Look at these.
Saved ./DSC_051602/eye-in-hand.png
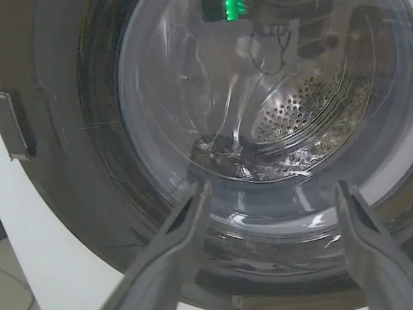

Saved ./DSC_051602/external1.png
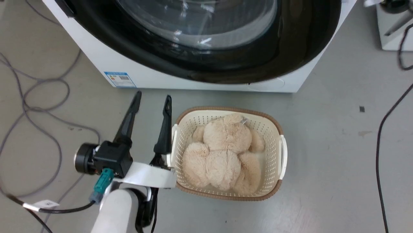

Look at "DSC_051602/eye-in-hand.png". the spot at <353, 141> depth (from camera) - 37.2 centimetres.
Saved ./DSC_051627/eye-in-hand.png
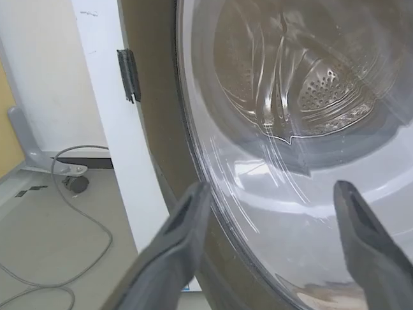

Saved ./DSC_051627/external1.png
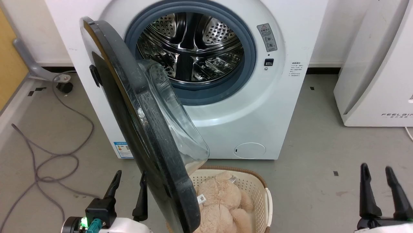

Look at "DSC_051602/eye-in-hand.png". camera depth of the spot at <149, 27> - 32.0 centimetres.
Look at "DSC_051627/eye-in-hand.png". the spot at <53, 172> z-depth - 113.7 centimetres.
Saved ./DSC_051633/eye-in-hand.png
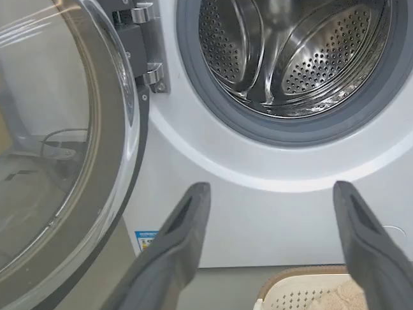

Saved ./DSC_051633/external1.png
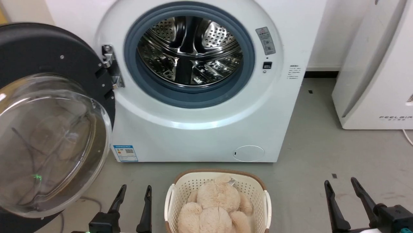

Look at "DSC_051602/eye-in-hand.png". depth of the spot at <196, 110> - 37.3 centimetres.
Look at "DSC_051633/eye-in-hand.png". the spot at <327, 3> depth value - 69.2 centimetres.
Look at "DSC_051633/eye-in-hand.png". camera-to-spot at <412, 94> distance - 43.3 centimetres.
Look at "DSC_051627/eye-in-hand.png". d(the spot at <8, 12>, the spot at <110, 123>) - 70.7 centimetres.
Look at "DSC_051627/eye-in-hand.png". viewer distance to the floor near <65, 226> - 94.9 centimetres.
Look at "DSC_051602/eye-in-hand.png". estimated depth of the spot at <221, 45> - 34.3 centimetres.
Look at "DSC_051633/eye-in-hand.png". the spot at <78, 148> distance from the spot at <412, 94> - 46.0 centimetres.
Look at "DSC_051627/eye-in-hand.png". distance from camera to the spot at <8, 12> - 96.3 centimetres.
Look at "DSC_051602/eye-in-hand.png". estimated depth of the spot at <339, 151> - 38.2 centimetres.
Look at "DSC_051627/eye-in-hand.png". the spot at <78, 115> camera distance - 110.2 centimetres.
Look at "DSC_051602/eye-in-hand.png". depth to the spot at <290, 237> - 38.8 centimetres.
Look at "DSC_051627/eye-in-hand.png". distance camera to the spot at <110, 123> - 48.2 centimetres.
